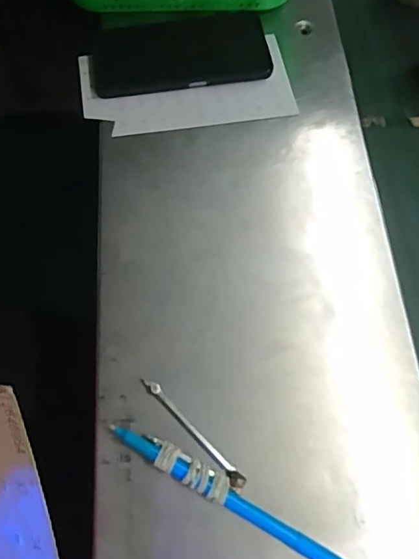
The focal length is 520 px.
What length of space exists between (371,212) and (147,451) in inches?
10.15

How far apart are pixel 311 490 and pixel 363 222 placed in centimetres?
20.3

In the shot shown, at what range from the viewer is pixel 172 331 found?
1.325 ft

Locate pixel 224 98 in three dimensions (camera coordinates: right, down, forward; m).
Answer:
(0.014, -0.166, 0.460)

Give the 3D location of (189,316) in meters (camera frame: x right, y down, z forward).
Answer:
(-0.017, 0.026, 0.407)

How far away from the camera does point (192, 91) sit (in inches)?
18.00

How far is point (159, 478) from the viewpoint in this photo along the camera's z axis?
38.0cm

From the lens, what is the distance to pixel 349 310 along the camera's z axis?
42.3 centimetres

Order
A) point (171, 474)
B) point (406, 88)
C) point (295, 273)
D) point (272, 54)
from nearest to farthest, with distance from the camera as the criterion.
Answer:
point (171, 474) < point (295, 273) < point (272, 54) < point (406, 88)

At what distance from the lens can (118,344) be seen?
0.395 meters

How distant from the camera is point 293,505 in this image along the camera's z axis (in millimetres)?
380

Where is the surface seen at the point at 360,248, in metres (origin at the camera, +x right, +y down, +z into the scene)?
(0.119, -0.028, 0.439)

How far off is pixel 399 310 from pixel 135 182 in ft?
0.748

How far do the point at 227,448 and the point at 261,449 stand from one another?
0.90 inches

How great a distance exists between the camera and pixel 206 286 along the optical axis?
1.354ft

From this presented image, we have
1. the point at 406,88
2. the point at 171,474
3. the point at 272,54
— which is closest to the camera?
the point at 171,474

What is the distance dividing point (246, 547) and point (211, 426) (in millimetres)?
72

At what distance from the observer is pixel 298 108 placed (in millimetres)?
476

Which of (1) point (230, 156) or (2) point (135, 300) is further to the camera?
(1) point (230, 156)

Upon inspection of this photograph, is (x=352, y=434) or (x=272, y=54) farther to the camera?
(x=272, y=54)

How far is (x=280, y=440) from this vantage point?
38.9cm

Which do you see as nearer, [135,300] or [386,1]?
[135,300]

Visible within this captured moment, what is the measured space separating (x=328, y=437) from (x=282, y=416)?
33 mm
